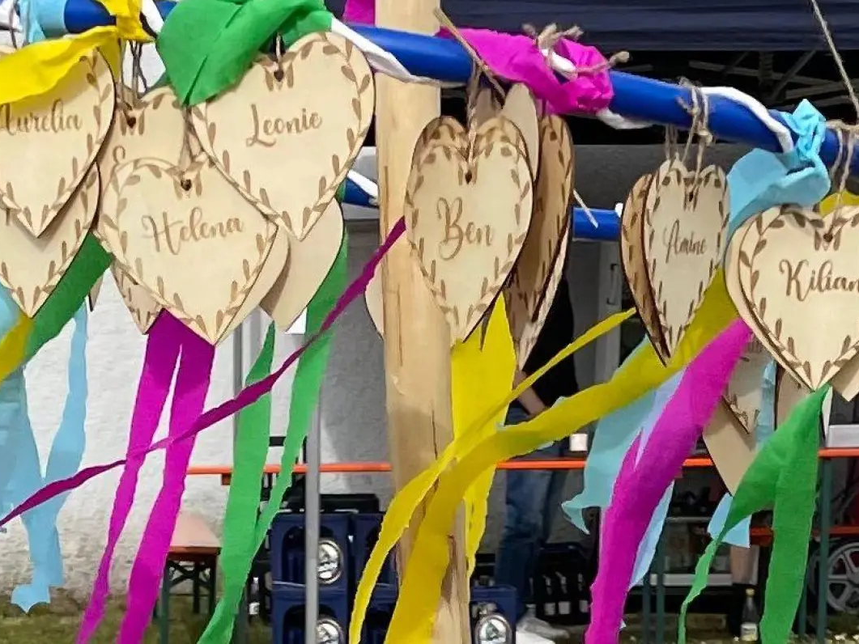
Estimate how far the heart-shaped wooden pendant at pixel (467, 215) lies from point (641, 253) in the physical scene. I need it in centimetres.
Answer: about 16.3cm
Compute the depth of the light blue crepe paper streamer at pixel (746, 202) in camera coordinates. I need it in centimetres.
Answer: about 104.4cm
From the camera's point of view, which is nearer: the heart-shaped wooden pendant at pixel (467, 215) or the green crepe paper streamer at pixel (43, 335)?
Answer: the heart-shaped wooden pendant
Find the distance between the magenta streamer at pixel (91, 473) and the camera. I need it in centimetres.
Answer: about 102.9cm
